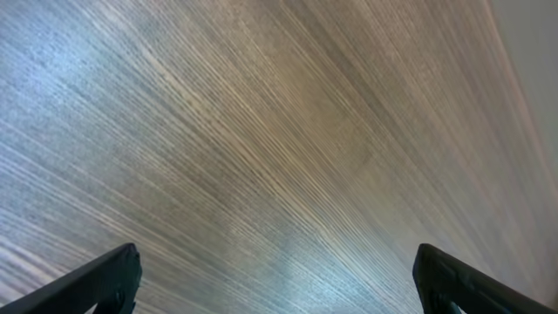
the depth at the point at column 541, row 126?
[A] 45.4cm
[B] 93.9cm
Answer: A
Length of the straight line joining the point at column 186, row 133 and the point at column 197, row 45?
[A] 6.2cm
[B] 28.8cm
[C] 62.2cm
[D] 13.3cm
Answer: A
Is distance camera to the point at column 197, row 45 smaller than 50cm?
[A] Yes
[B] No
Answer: A
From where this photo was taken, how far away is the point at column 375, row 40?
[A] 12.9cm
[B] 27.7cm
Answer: B
